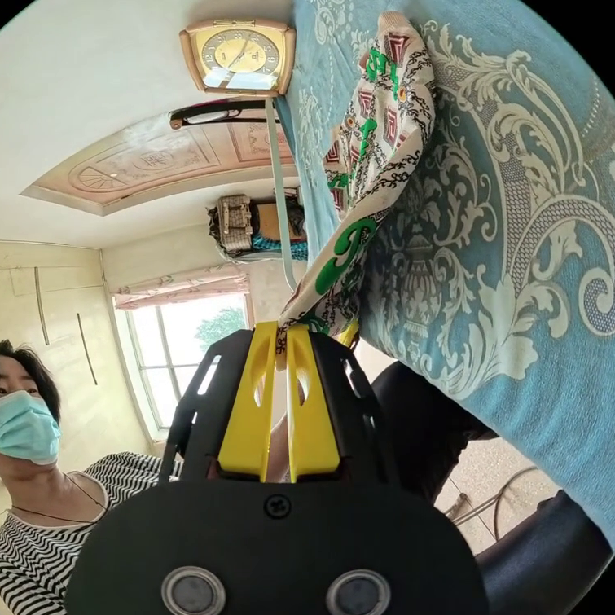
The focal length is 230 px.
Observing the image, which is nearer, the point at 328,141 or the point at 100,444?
the point at 328,141

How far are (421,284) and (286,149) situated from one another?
1703 millimetres

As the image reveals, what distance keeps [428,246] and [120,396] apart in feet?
13.791

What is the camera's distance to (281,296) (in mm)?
2991

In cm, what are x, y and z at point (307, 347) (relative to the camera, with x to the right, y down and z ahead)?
(0.0, 1.8, 10.0)

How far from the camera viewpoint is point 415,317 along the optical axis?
26.5 centimetres

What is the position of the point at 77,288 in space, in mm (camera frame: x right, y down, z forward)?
(-2956, -333, 2001)

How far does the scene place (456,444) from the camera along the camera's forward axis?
0.251 m

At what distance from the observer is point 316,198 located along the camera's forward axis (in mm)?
614

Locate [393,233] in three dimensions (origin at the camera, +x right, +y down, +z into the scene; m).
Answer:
(0.115, -0.098, 0.285)

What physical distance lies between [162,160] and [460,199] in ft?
6.037

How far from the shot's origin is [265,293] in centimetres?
296.4

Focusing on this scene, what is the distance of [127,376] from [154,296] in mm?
1529

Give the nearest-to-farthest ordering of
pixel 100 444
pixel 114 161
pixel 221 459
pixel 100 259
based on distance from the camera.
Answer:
pixel 221 459 → pixel 114 161 → pixel 100 444 → pixel 100 259

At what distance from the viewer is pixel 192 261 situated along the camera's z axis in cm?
274.2

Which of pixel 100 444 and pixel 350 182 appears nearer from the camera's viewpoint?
pixel 350 182

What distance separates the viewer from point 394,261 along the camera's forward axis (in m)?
0.294

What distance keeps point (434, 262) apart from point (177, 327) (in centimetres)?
354.8

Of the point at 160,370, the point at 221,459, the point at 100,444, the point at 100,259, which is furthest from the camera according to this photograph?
the point at 160,370

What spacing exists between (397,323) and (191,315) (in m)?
3.287

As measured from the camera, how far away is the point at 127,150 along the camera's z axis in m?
0.953

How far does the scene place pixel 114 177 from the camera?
118.8 cm

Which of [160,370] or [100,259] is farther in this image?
[160,370]
